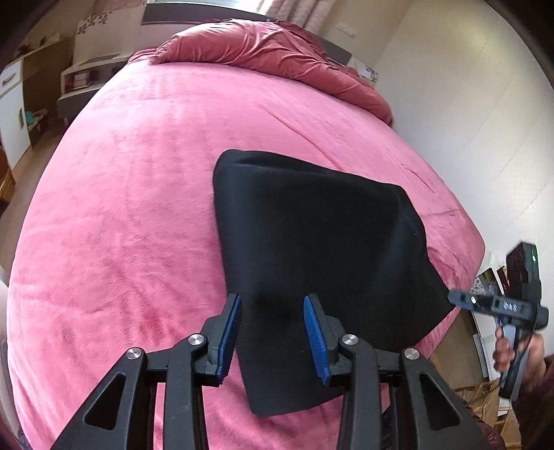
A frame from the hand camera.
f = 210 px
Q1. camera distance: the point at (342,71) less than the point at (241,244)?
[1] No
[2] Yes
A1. 1

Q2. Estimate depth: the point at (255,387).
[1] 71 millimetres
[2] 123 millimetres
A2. 2

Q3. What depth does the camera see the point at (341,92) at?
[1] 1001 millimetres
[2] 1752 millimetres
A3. 1

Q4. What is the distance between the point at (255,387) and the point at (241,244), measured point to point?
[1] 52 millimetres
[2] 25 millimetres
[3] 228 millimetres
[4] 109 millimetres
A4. 4

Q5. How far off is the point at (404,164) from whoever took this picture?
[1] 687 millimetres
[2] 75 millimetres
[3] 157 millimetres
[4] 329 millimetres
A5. 1

